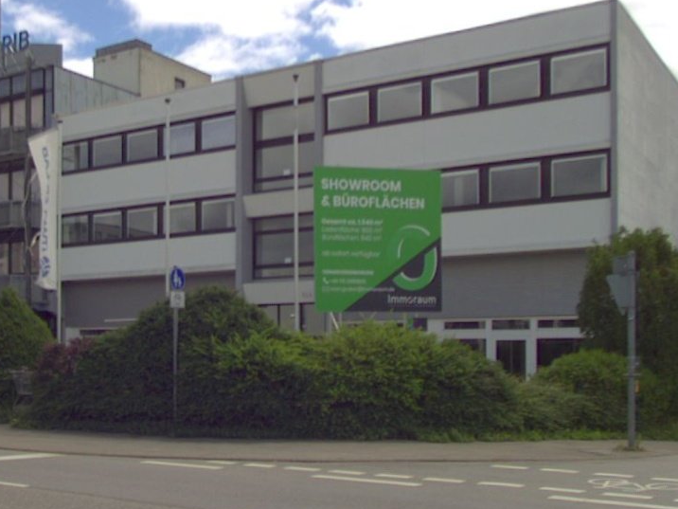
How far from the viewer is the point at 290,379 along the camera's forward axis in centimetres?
1678

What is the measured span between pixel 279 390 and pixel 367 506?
6.99 m

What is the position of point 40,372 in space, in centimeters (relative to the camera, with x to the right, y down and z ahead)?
(-608, 230, 1854)

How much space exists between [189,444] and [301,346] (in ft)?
9.30

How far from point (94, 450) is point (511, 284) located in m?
23.0

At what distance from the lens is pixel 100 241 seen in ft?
160

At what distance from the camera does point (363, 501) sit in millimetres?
10607

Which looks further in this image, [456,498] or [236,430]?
[236,430]

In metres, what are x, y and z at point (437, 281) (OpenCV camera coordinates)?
(2.09, 0.62, 21.54)

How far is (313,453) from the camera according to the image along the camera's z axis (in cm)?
1574

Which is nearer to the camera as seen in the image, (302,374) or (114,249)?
(302,374)

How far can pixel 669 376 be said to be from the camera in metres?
22.0

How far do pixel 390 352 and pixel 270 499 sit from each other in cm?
748

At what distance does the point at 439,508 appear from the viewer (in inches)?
394

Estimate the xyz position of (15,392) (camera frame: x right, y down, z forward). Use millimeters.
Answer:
(-6908, 2848, 19337)

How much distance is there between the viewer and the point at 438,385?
1755 centimetres

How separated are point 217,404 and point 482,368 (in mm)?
5073

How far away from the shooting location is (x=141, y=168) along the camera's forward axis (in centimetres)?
4347

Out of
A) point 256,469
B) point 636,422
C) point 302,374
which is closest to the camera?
point 256,469

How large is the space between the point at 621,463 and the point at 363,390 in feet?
14.1

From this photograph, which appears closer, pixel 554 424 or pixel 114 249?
pixel 554 424

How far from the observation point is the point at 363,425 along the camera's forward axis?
55.9 feet

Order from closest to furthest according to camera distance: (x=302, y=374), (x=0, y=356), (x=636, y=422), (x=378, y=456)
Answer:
(x=378, y=456)
(x=302, y=374)
(x=0, y=356)
(x=636, y=422)
